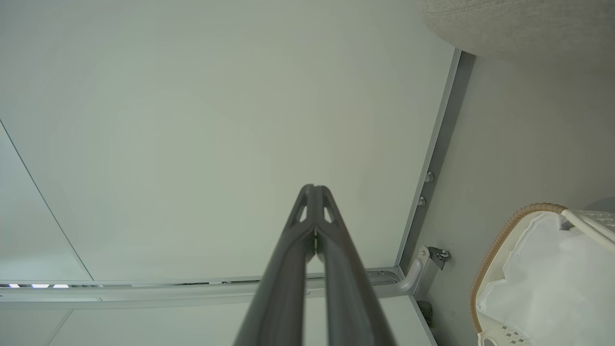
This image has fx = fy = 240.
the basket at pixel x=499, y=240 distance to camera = 37.8 centimeters
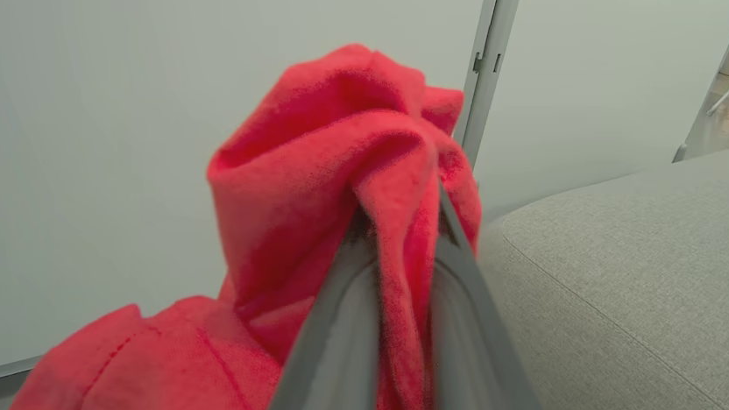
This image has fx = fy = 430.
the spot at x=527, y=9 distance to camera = 70.9 centimeters
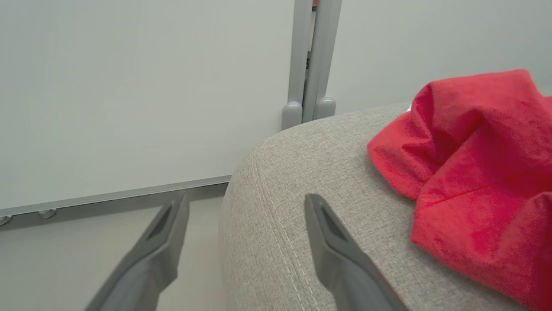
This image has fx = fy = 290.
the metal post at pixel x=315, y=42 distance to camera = 52.8 centimeters
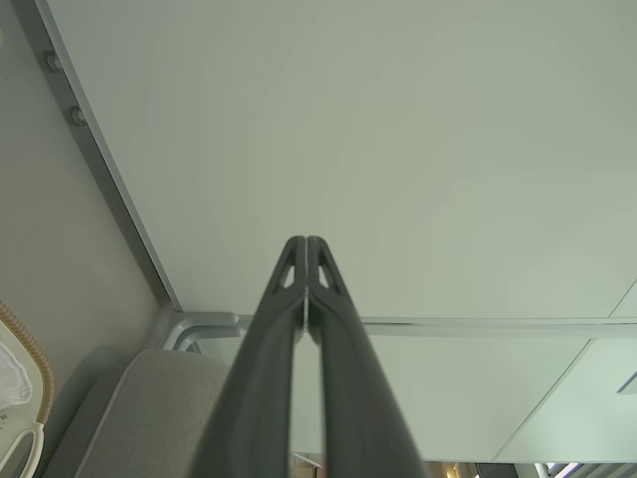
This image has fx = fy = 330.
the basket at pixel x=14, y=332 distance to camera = 33.5 centimeters
